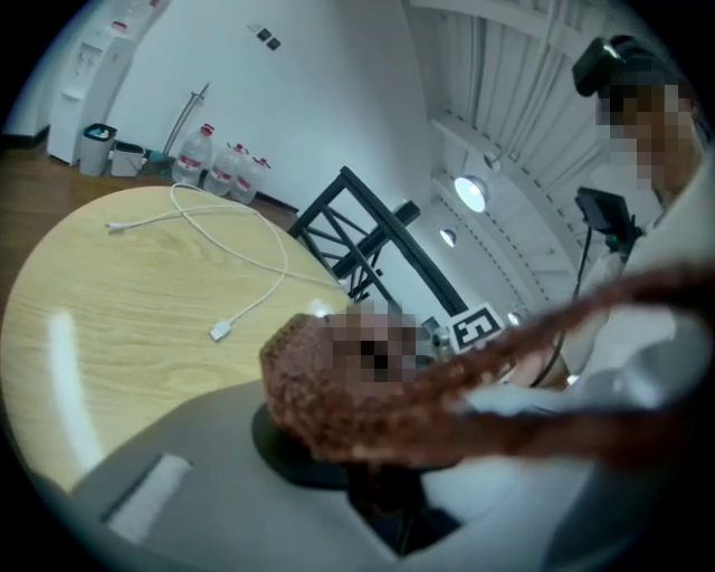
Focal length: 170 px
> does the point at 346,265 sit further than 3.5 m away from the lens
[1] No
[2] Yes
1
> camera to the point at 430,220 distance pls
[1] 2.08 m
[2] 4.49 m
2
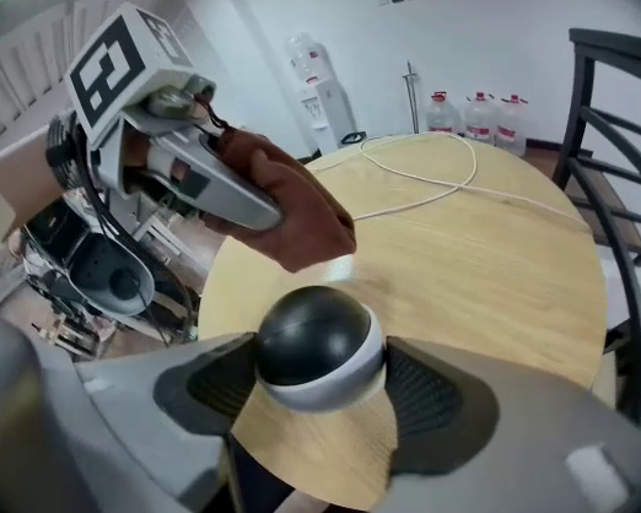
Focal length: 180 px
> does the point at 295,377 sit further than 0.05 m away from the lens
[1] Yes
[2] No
1
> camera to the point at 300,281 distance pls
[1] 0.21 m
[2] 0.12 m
1
